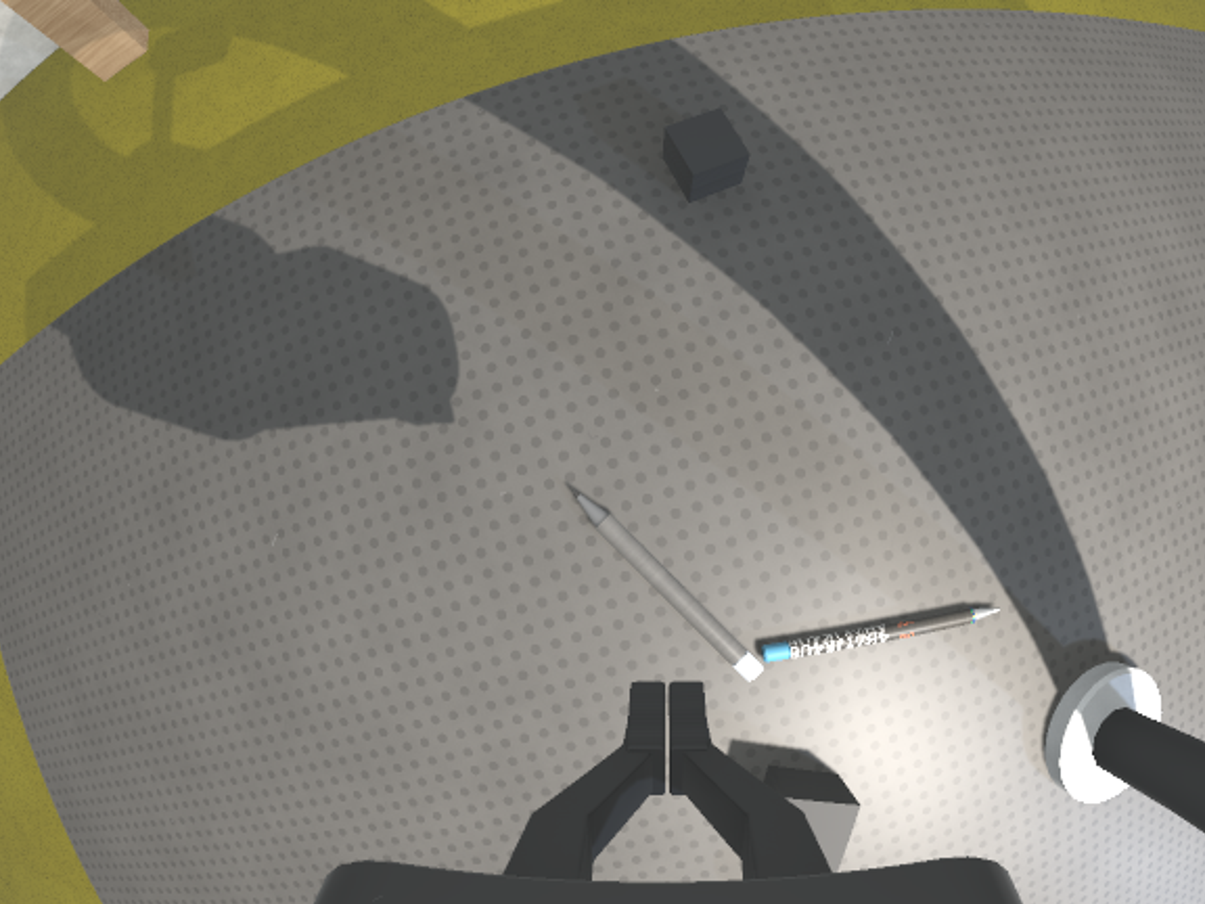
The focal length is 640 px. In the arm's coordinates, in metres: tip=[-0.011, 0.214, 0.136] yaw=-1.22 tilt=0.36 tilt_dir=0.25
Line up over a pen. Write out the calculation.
Pen: at (672, 591)
Where the gripper would land: (654, 605)
Offset right in the image ≈ 0.008 m
Offset up in the image ≈ 0.009 m
Image right, in the arm's axes = (cos(yaw), sin(yaw)) = (cos(-1.22), sin(-1.22)) = (0.344, -0.939)
Image up, in the arm's axes = (-sin(yaw), cos(yaw)) = (0.939, 0.344)
Move = offset right × image right + offset up × image up = 0.008 × (0.344, -0.939) + 0.009 × (0.939, 0.344) = (0.011, -0.004) m
Target = tip + move = (-0.011, 0.214) + (0.011, -0.004) = (0.000, 0.210) m
Length of the move = √(0.011² + (-0.004)²) = 0.012 m
Lined up before the move (within 0.02 m)? 0.012 < 0.02, so yes
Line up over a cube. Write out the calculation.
Cube: at (821, 806)
Where the gripper would land: (654, 605)
Offset right in the image ≈ 0.078 m
Offset up in the image ≈ -0.097 m
Image right, in the arm's axes = (cos(yaw), sin(yaw)) = (cos(-1.22), sin(-1.22)) = (0.344, -0.939)
Image up, in the arm's axes = (-sin(yaw), cos(yaw)) = (0.939, 0.344)
Move = offset right × image right + offset up × image up = 0.078 × (0.344, -0.939) + (-0.097) × (0.939, 0.344) = (-0.064, -0.107) m
Target = tip + move = (-0.011, 0.214) + (-0.064, -0.107) = (-0.075, 0.107) m
Length of the move = √((-0.064)² + (-0.107)²) = 0.125 m
Lined up before the move (within 0.02 m)? 0.125 ≥ 0.02, so no
